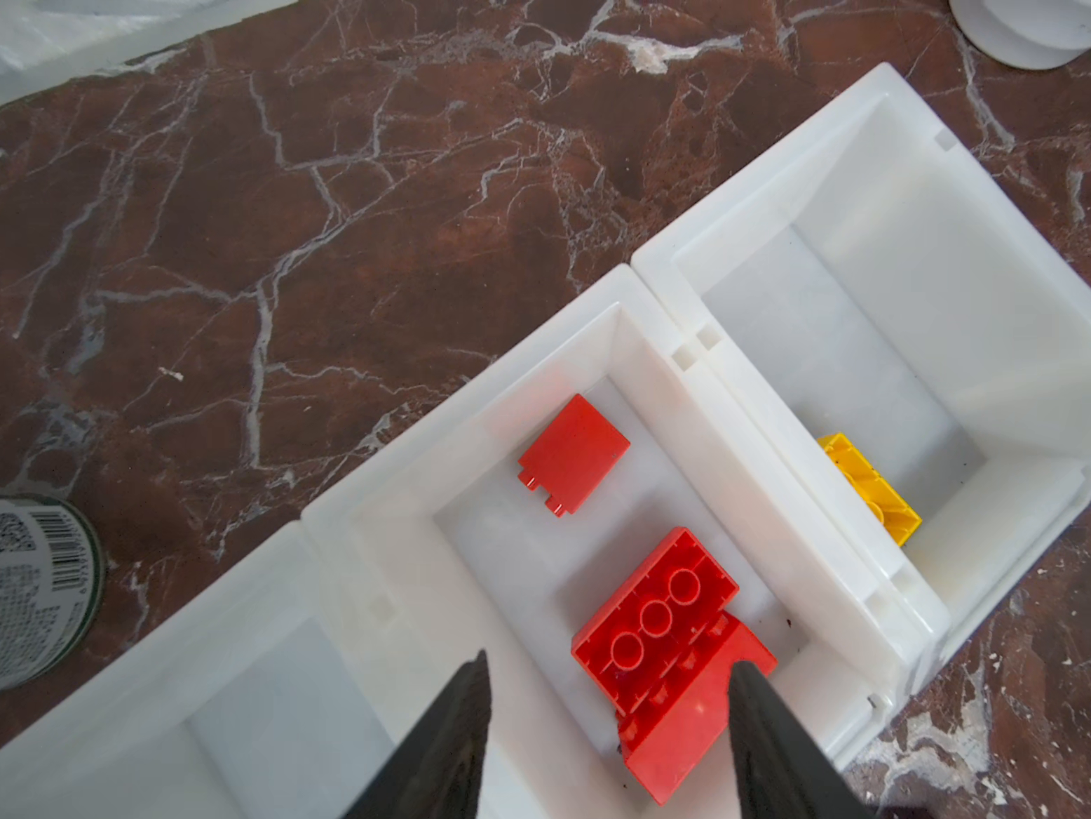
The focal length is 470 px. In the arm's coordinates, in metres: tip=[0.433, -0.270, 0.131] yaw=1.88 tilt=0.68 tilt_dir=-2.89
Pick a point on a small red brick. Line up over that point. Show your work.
Small red brick: pixel (572, 455)
Where the gripper would land: (593, 611)
Error right in the picture ≈ -0.010 m
Error up in the picture ≈ 0.059 m
Picture right, in the arm's axes = (cos(yaw), sin(yaw)) = (cos(1.88), sin(1.88)) = (-0.304, 0.953)
Picture up, in the arm's axes = (-sin(yaw), cos(yaw)) = (-0.953, -0.304)
Move = error right × picture right + error up × picture up = -0.010 × (-0.304, 0.953) + 0.059 × (-0.953, -0.304) = (-0.053, -0.027) m
Goal = tip + move = (0.433, -0.270) + (-0.053, -0.027) = (0.380, -0.297) m
Distance to move = √((-0.053)² + (-0.027)²) = 0.059 m
Already lined up (within 0.02 m)? 0.059 ≥ 0.02, so no
